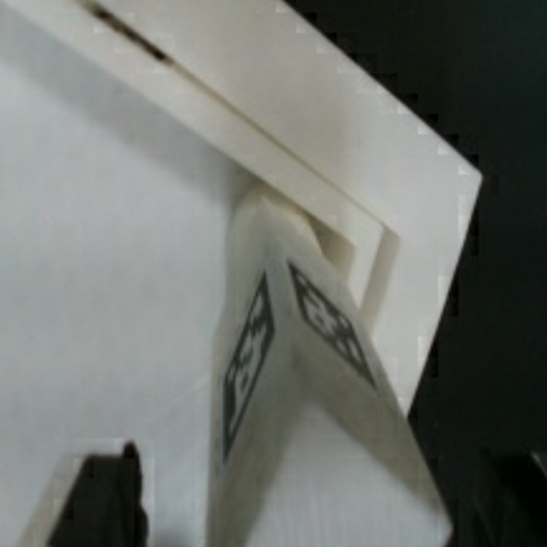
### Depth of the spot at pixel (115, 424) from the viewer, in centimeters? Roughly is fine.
16 centimeters

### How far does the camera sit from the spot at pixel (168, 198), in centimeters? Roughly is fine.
14 centimeters

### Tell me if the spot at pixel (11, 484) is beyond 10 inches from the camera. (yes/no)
No

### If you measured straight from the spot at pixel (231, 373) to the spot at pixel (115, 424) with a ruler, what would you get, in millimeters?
84 millimeters

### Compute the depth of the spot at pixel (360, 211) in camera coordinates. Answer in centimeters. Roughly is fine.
13 centimeters

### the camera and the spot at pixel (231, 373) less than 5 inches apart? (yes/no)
Yes

